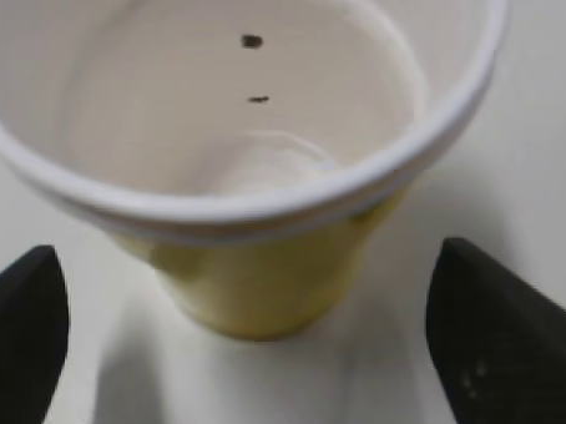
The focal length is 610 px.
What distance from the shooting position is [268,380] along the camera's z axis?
0.136 m

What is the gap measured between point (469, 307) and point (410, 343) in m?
0.036

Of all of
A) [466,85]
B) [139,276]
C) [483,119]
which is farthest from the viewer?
[483,119]

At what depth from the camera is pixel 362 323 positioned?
142 millimetres

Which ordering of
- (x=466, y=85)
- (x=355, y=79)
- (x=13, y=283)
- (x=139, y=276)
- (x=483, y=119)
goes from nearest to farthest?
(x=466, y=85)
(x=13, y=283)
(x=355, y=79)
(x=139, y=276)
(x=483, y=119)

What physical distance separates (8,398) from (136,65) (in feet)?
0.205

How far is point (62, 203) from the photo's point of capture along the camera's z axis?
0.223 feet

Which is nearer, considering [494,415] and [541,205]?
[494,415]

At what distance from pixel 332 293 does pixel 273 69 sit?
50 mm

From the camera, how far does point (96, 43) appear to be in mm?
105

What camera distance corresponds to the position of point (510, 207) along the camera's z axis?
156 millimetres

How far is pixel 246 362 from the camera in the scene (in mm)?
138

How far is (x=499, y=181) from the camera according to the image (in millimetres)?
159

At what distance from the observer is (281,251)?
0.075 meters

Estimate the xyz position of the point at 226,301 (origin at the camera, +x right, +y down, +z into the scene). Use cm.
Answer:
(-1.0, 1.5, 10.8)

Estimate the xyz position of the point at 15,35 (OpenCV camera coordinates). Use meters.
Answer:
(-0.038, -0.025, 0.085)

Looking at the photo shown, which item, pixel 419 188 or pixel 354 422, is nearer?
pixel 354 422

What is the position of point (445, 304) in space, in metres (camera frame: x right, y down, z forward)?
(0.030, 0.017, 0.116)

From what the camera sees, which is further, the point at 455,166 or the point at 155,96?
the point at 455,166

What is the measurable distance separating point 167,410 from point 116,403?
1.1 cm

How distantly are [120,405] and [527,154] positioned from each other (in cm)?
11.8

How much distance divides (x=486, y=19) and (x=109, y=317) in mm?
105

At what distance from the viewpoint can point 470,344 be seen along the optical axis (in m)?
0.107
